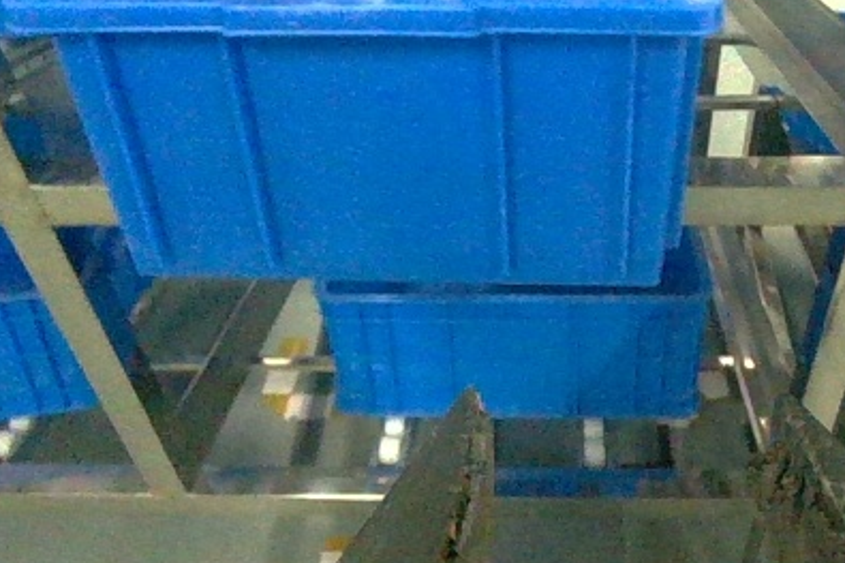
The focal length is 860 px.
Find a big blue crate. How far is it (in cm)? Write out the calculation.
Position in the image: (433, 90)
Edges: (66, 69), (695, 74)
Apparent size = sqrt((695 - 66)^2 + (74 - 69)^2) = 629 px
Actual size ≈ 32.3 cm
Depth = focal length * actual size / apparent size = 860 * 32.3 / 629 = 44.2 cm
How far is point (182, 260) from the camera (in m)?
0.502
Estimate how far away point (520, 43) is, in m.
0.413
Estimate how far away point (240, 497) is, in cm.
90.7
